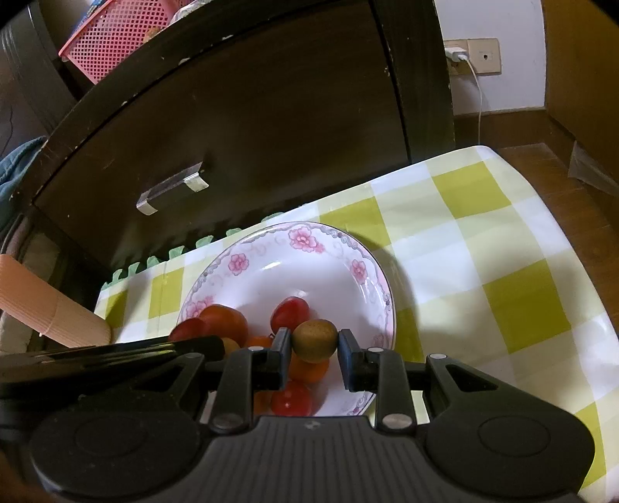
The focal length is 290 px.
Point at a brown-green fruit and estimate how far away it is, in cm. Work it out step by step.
Pixel: (314, 337)
Edge pixels: (314, 319), (314, 363)
Span in pixels = 363 - 319 = 44 px
Physical span ≈ 2.2 cm
Distance = focal length · physical span / span in pixels = 290 · 2.2 / 44 = 14.5 cm
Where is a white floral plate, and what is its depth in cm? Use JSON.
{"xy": [314, 262], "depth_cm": 23.6}
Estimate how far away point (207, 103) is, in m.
0.198
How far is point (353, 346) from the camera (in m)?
0.115
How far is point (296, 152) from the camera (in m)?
0.244
